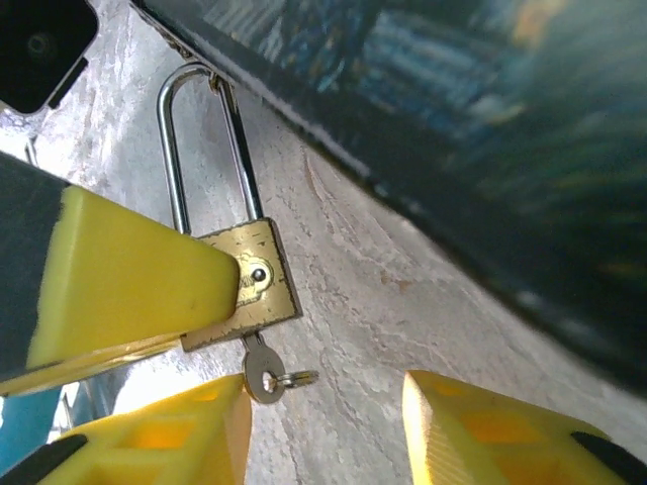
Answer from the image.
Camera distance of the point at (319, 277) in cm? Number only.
14.9
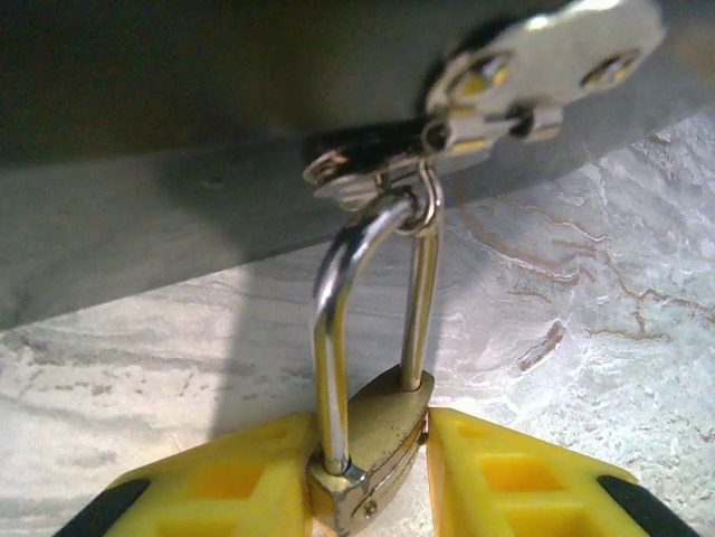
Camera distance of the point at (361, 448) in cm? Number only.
7.4
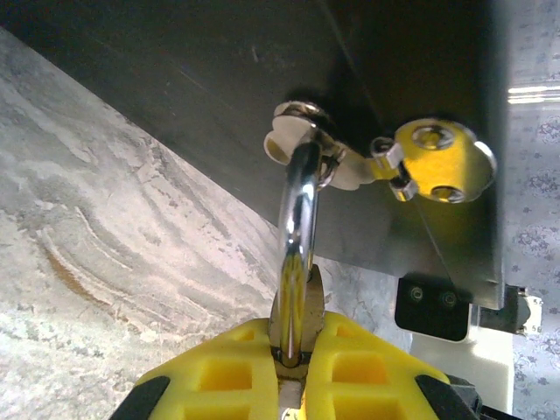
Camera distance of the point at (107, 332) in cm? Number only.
9.7
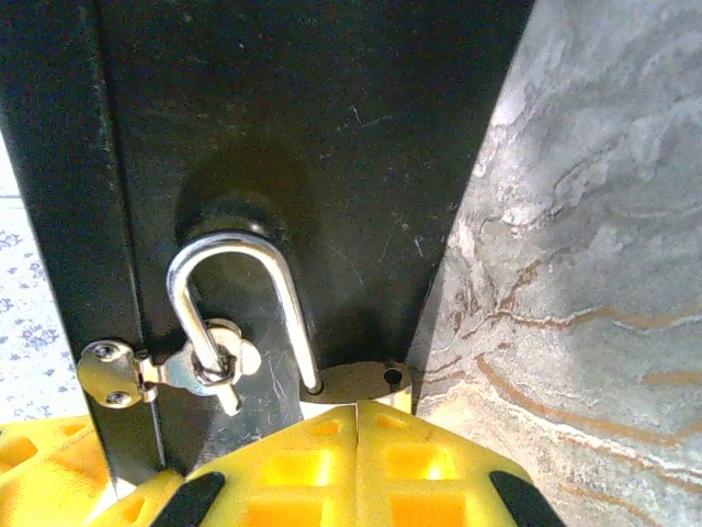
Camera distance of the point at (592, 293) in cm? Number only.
6.9
